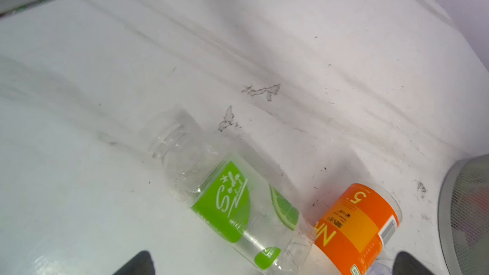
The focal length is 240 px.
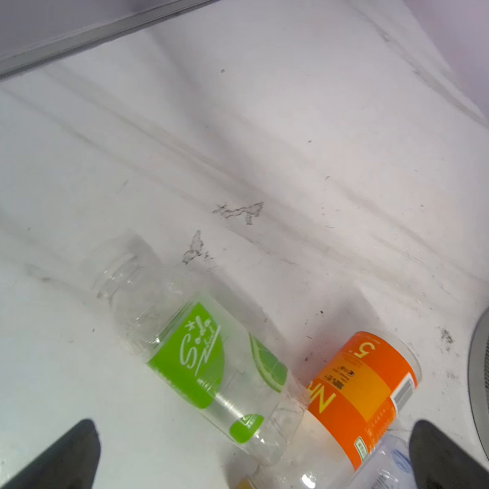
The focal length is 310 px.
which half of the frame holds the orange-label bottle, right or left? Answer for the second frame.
Right.
